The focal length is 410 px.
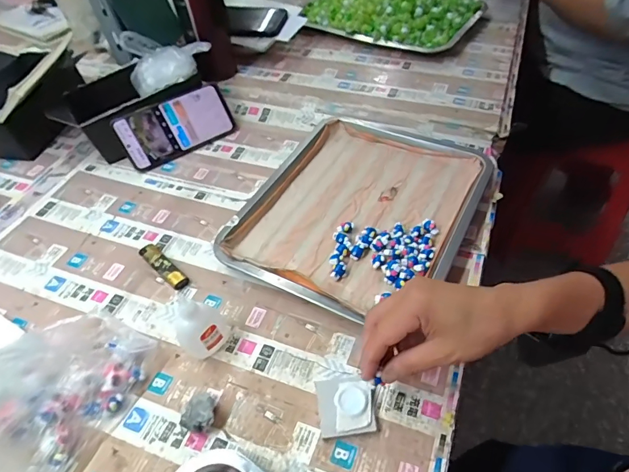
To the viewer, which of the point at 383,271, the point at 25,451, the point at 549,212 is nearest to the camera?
the point at 25,451

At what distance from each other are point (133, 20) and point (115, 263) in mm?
370

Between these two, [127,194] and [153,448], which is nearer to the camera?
[153,448]

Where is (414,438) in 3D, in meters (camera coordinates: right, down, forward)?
(0.088, 0.178, 0.345)

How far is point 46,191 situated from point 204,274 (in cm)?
29.0

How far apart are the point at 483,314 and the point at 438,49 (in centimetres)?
52.7

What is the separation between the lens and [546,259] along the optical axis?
127.9 cm

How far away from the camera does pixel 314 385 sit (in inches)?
15.10

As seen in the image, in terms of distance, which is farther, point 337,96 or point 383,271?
point 337,96

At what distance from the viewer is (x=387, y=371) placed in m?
0.330

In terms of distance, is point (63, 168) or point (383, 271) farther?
point (63, 168)

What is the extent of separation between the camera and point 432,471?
0.326 meters

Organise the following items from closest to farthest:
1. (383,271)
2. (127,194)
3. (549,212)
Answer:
(383,271)
(127,194)
(549,212)

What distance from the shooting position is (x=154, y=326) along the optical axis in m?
0.446

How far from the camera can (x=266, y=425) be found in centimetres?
36.5

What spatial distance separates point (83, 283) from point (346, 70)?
0.505m

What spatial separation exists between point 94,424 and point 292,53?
635 millimetres

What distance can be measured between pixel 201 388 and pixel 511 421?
86.2cm

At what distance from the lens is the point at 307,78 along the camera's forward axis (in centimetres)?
68.7

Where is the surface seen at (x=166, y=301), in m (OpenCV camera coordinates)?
(-0.165, 0.075, 0.464)

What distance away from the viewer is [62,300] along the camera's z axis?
1.568 feet

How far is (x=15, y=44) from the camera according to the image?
0.834 m

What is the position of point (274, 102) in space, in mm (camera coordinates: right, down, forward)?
(-63, -212, 666)
